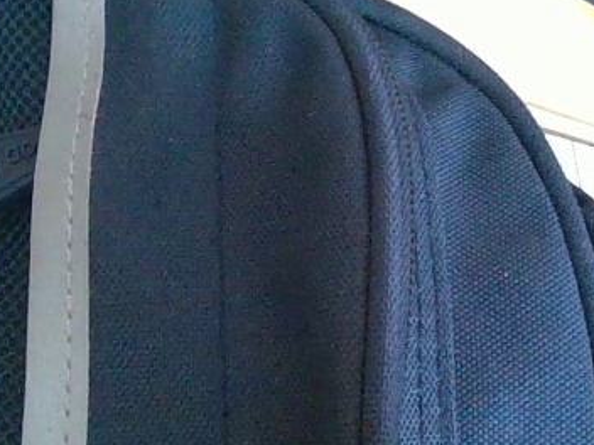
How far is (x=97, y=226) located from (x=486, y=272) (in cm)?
6.8

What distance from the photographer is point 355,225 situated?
0.100m

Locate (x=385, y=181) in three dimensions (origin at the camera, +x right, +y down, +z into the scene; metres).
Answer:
(0.013, -0.006, 0.099)

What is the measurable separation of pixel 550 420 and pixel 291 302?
0.161ft

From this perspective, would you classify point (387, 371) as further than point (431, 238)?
No

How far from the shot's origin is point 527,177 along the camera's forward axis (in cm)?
12.5

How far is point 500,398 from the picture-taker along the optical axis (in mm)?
105

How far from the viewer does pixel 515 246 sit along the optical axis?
11.9 centimetres

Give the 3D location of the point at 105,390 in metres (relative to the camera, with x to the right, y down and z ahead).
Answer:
(-0.031, 0.027, 0.108)

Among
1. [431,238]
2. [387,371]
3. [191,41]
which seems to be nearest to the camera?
[387,371]

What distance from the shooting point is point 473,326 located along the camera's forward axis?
4.29 inches

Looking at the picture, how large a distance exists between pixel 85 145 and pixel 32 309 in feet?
0.099

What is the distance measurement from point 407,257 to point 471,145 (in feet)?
0.121

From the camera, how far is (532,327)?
113mm

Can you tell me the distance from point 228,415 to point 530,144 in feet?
0.250

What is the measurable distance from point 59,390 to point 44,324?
0.012 m

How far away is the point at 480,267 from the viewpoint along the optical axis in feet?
0.375

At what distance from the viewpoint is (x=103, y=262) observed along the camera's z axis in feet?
0.380

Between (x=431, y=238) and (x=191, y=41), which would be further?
(x=191, y=41)

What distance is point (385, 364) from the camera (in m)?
0.087

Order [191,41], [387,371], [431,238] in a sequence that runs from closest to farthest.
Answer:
[387,371], [431,238], [191,41]

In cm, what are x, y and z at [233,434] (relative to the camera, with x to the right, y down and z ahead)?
(-1.0, 3.3, 10.3)
